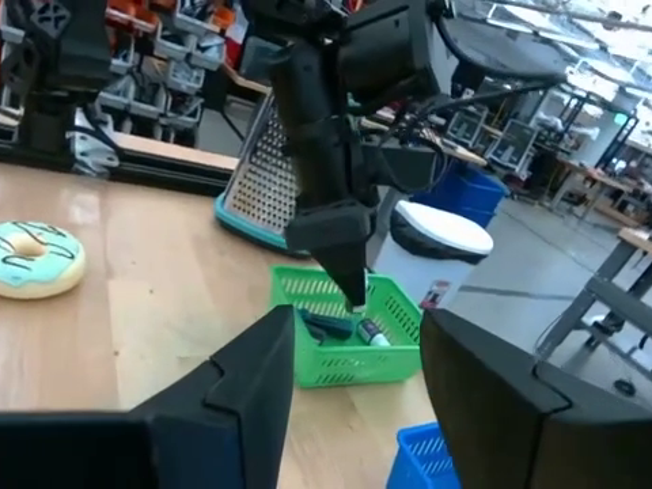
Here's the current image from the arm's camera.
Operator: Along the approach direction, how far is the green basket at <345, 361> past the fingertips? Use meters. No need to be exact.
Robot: 0.21 meters
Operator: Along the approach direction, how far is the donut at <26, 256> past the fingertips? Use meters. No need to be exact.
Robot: 0.22 meters
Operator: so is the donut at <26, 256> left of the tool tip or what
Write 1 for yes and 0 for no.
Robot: 1
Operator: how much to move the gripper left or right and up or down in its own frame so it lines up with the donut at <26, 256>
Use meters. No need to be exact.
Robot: 0.23 meters left and 0.07 meters down
